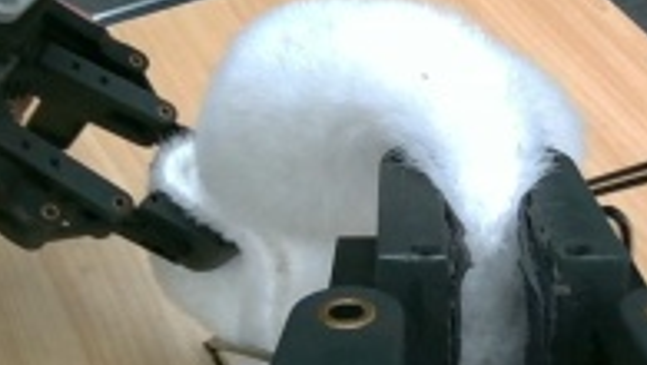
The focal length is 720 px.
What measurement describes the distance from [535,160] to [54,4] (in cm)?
20.9

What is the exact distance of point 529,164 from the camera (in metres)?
0.102

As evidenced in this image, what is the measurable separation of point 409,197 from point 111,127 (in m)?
0.201

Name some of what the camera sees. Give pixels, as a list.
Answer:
- cloth [369,101]

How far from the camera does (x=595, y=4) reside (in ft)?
1.669

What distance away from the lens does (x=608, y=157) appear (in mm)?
425

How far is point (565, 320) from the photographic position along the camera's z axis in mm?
76

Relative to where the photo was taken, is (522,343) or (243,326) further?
(243,326)

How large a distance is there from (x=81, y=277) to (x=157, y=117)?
0.459ft

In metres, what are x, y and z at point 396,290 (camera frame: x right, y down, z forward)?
(0.008, 0.012, 0.079)

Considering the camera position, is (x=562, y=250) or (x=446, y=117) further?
(x=446, y=117)

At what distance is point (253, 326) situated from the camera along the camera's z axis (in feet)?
0.857

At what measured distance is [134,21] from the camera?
1.592 ft

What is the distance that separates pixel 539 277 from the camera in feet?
0.269

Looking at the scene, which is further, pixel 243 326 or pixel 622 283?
pixel 243 326

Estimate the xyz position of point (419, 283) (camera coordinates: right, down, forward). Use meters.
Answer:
(0.011, 0.011, 0.079)

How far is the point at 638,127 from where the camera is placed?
440mm
